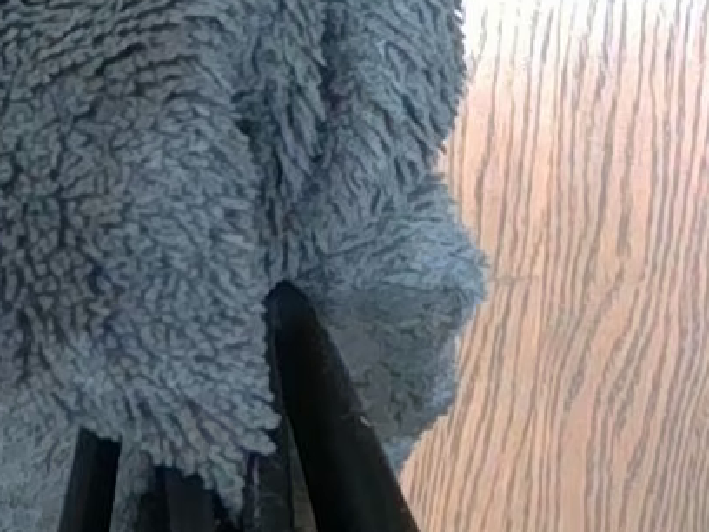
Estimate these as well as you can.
Checking: how far is the spot at (x=671, y=155) from my camera right now? A rough figure will do. Answer: Relative to the camera, the spot at (x=671, y=155) sits at a depth of 48 cm.
I'd like the distance from the camera to the spot at (x=536, y=139). A rough figure will do. Answer: The spot at (x=536, y=139) has a depth from the camera of 47 cm.
What's the as-the-crow-flies distance from the spot at (x=536, y=139) to the spot at (x=511, y=353)? A rough figure will do. Answer: From the spot at (x=536, y=139) to the spot at (x=511, y=353) it is 9 cm.
How far does the spot at (x=511, y=353) lie from the point of view of this shot? A rough figure will do. Answer: The scene depth at the spot at (x=511, y=353) is 50 cm.
How far back from the lens is the spot at (x=536, y=489)? A rough figure will do. Answer: The distance between the lens and the spot at (x=536, y=489) is 53 cm.
